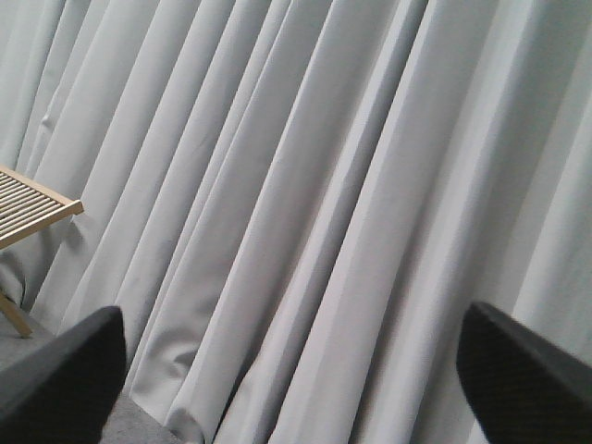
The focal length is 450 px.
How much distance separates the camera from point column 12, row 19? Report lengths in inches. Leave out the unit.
47.4
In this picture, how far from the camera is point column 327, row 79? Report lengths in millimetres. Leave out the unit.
703
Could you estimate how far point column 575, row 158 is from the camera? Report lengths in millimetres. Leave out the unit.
511
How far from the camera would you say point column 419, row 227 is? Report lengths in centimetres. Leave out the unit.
63.3
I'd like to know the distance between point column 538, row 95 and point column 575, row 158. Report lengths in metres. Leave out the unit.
0.112
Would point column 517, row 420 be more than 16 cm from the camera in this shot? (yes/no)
no
